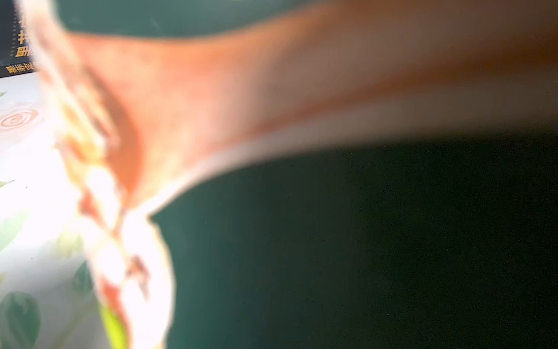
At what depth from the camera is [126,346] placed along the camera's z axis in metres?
0.090

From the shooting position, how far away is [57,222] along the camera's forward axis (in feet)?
0.547

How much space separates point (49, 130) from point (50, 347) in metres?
0.202

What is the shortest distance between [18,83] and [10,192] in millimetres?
211

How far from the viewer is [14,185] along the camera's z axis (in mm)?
192

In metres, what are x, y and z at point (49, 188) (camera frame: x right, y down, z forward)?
(-0.172, 0.010, 0.188)

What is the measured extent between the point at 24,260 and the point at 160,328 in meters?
0.122

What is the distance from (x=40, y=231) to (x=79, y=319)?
0.244 ft

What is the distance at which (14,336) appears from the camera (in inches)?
4.73

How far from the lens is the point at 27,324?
4.87 inches

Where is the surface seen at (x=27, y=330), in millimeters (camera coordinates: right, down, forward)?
(-122, 71, 122)

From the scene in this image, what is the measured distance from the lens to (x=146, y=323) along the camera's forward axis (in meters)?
0.097

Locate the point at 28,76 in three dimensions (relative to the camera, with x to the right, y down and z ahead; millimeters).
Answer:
(-324, -118, 325)

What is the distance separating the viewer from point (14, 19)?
1.199 ft

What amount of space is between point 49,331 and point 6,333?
2.1 cm

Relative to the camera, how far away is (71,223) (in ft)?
0.544

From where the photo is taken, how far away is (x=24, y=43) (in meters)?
0.348
